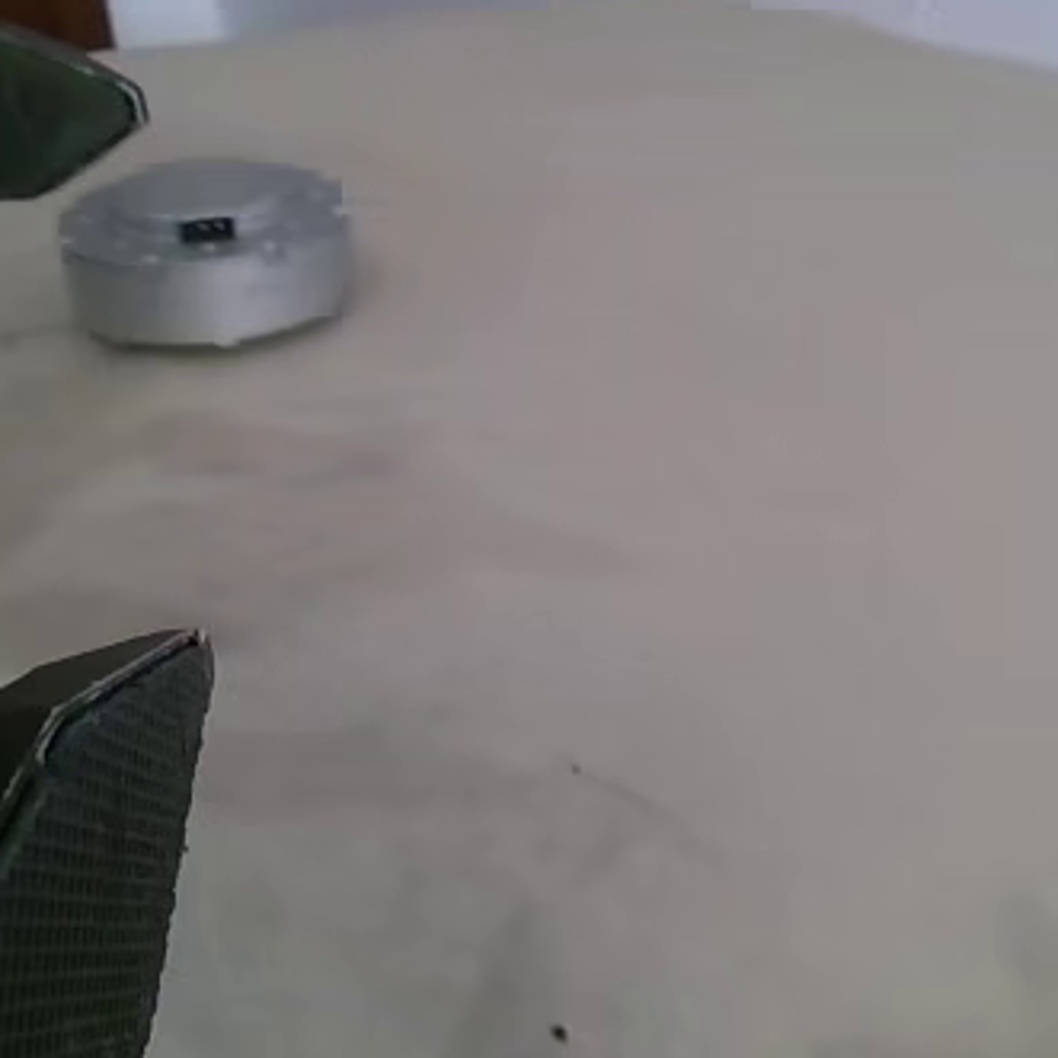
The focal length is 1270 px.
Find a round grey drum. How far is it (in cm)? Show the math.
Location: (186, 254)
Edges: (65, 254), (350, 254)
Size in the image = 350 − 65 = 285 px
Actual size ≈ 8.3 cm
Depth = focal length × actual size / size in the image = 1270 × 8.3 / 285 = 37.0 cm
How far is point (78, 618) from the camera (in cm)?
26.2
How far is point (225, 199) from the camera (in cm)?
38.5
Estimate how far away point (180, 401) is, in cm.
34.4
